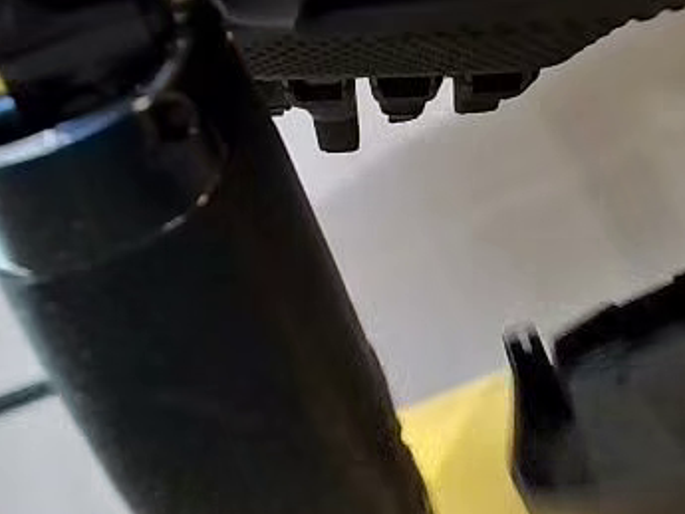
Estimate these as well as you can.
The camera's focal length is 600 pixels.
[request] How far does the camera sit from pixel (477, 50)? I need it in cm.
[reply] It's roughly 7.2 cm from the lens.
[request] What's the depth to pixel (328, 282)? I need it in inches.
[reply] The depth is 2.9 in.
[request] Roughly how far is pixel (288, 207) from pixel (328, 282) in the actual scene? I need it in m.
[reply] Close to 0.011 m.
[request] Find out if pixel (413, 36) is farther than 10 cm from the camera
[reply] No
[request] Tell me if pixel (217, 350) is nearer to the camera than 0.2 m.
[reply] Yes
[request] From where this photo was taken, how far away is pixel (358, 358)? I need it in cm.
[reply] 7.7 cm, roughly.
